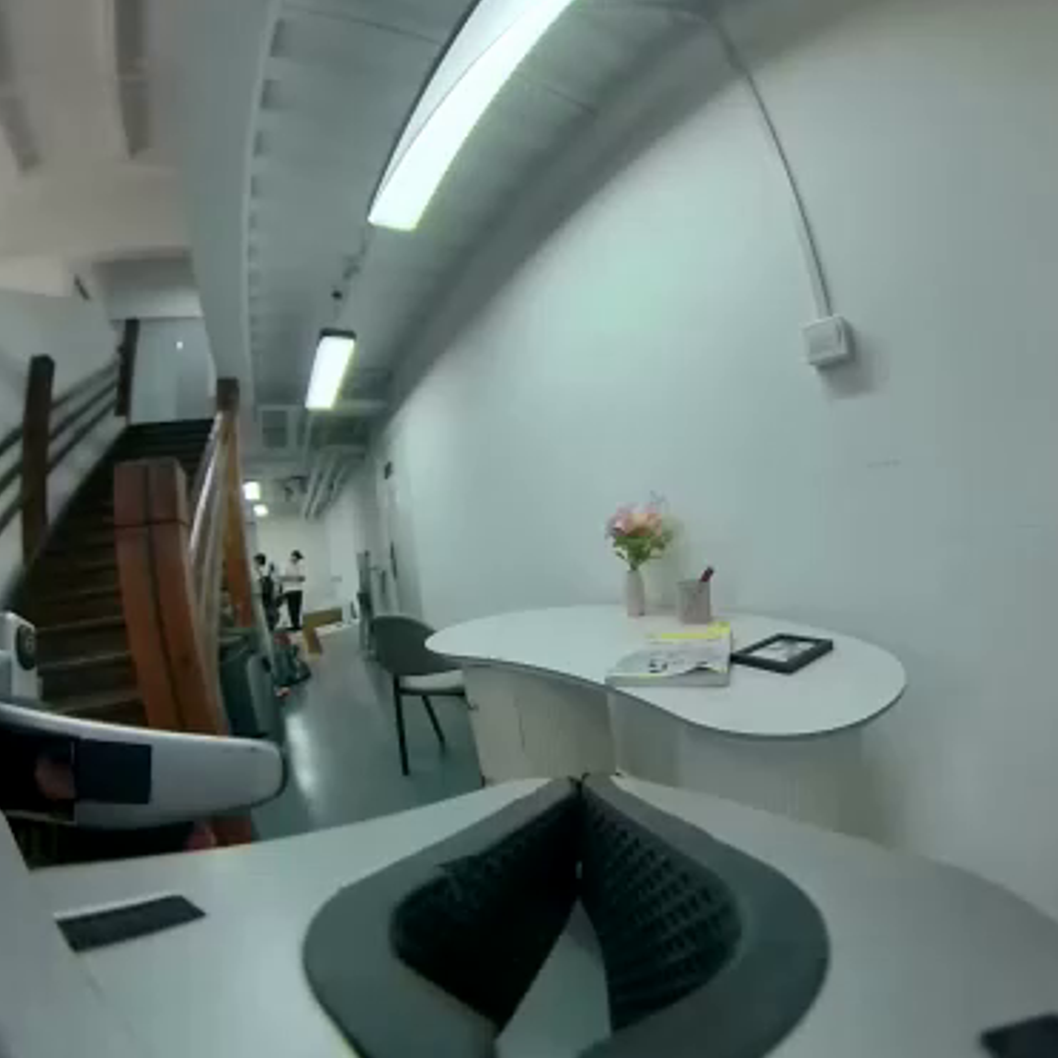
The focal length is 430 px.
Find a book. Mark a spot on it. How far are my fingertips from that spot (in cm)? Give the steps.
Where the fingertips would meet: at (554, 773), depth ≈ 10.7 cm
Book: at (680, 657), depth ≈ 73.2 cm
Forward = object depth - fingertip depth = 73.2 - 10.7 = 62.5 cm
Right of the fingertips ≈ 17.7 cm
Down from the fingertips ≈ 9.8 cm
Distance = sqrt(forward^2 + right^2 + down^2) = sqrt(62.5^2 + 17.7^2 + 9.8^2) = 65.7 cm
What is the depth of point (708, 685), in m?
0.625
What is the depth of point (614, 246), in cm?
124.4
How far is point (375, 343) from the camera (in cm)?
295.7
